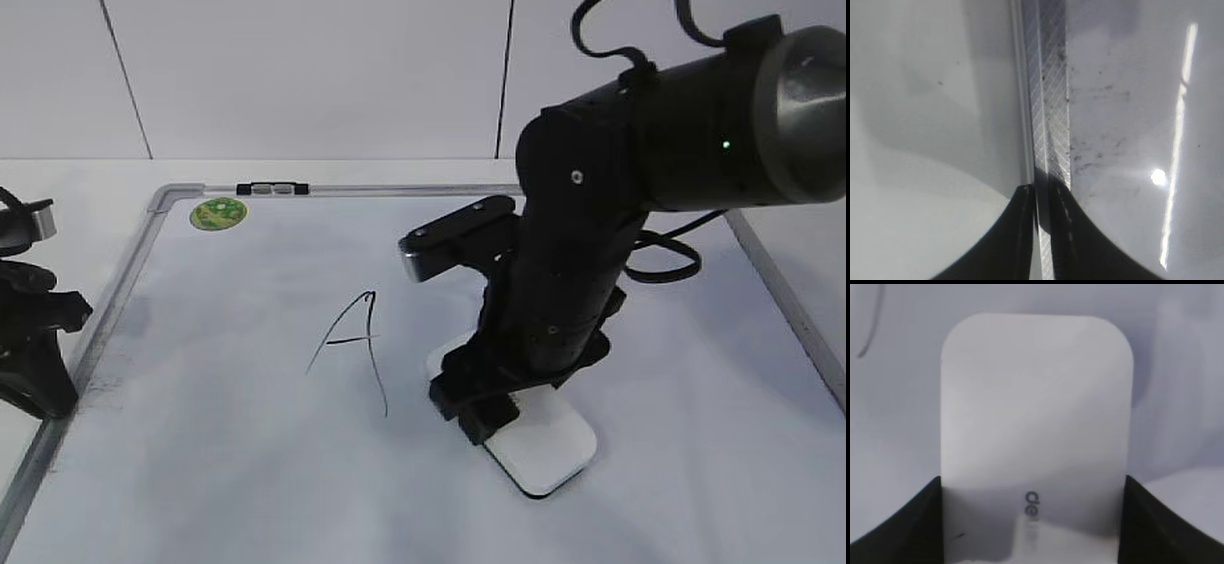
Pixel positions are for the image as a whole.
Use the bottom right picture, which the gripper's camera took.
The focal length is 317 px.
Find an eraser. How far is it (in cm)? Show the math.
Position in the image: (1035, 433)
Edge pixels: (941, 453), (1126, 456)
Span in pixels = √((1126 - 941)² + (456 - 453)²) = 185 px
Real span ≈ 6.0 cm
Depth = focal length · real span / span in pixels = 317 · 6.0 / 185 = 10.3 cm
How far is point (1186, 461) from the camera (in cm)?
12.8
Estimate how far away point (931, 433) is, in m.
0.14
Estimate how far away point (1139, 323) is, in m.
0.12
